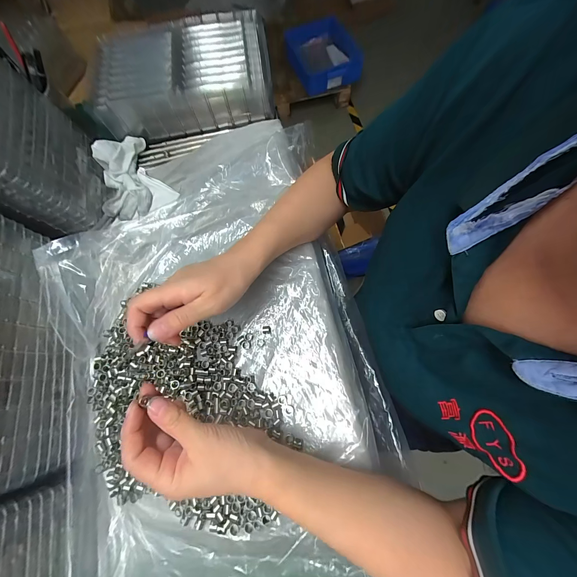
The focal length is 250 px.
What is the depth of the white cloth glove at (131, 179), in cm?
39.0
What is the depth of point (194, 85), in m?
0.409
